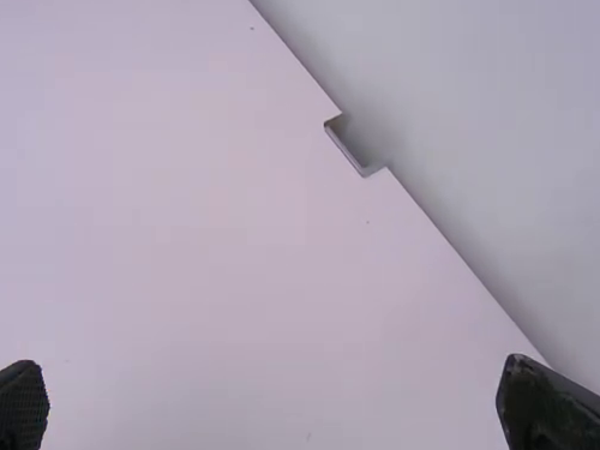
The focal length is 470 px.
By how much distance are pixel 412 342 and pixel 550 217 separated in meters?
0.144

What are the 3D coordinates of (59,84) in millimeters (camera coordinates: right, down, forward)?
(-191, -112, 358)

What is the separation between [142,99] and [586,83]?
32.4 centimetres

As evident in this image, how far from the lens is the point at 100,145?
13.69 inches

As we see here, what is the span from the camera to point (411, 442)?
0.337 metres

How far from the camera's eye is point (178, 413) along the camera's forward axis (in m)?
0.290

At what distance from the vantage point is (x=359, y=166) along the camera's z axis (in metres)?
0.429

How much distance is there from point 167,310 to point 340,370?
129 mm

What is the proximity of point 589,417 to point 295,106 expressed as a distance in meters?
0.393

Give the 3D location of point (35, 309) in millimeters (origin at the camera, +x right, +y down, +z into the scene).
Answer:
(-166, 53, 285)

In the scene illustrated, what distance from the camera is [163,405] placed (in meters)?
0.289

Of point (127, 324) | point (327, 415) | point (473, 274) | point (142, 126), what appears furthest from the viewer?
point (473, 274)

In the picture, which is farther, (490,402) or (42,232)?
(490,402)

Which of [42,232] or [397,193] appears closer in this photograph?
[42,232]

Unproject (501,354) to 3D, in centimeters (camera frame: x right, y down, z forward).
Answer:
(16.3, 10.6, 39.7)

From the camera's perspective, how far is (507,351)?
1.316 feet

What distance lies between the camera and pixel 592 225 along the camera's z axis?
1.163 ft

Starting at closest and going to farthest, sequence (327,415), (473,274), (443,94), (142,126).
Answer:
(327,415) → (142,126) → (443,94) → (473,274)

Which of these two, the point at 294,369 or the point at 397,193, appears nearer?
the point at 294,369

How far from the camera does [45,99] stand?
0.347 metres

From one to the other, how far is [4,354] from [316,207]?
245 millimetres

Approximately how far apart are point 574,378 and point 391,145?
259 millimetres

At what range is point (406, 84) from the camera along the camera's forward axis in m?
0.415
